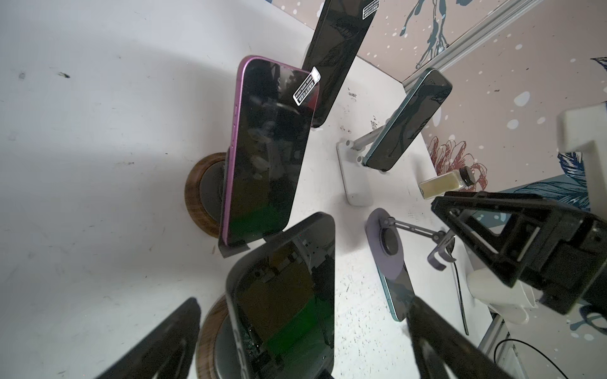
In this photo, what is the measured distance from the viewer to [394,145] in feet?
1.08

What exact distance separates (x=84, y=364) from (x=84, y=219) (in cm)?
9.2

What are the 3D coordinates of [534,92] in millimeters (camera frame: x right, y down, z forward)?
(592, -221, 541)

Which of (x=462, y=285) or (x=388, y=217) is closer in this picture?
(x=388, y=217)

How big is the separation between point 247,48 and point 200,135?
0.18m

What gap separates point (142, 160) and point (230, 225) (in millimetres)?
106

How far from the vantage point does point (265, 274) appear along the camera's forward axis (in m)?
0.10

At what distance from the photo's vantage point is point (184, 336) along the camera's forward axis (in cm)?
8.3

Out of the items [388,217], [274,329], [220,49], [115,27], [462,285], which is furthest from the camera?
[462,285]

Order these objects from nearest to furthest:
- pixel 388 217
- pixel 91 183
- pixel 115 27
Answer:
pixel 91 183, pixel 115 27, pixel 388 217

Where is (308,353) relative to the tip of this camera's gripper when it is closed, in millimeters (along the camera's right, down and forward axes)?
(4, 55, 46)

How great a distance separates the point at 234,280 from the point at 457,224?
0.668 ft

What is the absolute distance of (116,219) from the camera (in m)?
0.17

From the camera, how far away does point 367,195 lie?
390 millimetres

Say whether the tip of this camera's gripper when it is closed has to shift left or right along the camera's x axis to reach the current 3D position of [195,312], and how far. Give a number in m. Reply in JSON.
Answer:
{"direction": "left", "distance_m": 0.046}

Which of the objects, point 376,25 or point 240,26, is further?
point 376,25

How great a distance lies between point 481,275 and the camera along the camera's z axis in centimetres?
51.3

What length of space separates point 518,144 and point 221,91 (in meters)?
0.74

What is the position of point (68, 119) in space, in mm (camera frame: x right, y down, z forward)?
(-194, -51, 176)

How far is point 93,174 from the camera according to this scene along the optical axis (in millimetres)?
174

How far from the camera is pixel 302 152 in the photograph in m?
0.20

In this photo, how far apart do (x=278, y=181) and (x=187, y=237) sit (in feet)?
0.33

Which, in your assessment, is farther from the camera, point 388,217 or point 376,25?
point 376,25

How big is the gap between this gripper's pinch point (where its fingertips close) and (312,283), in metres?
0.03

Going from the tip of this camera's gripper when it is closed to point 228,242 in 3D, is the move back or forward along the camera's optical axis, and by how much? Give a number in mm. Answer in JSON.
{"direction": "forward", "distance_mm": 89}

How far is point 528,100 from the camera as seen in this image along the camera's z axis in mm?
548

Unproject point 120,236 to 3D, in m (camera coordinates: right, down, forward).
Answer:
(-0.147, 0.039, 0.172)
